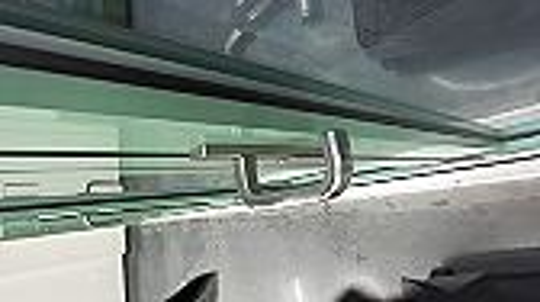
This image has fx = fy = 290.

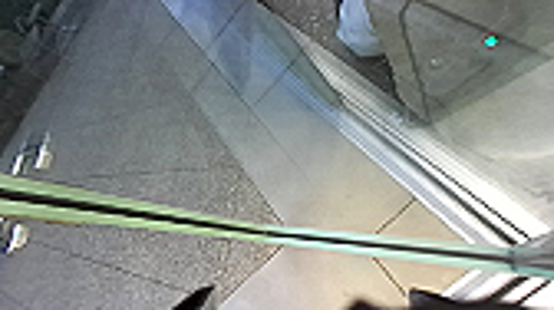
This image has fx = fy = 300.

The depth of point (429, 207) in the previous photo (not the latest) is 1.20 metres.
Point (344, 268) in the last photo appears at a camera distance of 1.08 metres.
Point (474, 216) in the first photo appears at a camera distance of 1.07 metres.
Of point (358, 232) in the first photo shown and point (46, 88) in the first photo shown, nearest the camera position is point (46, 88) in the first photo shown.
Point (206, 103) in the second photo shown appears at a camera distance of 1.83 metres.
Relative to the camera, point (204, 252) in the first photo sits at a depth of 2.39 metres.
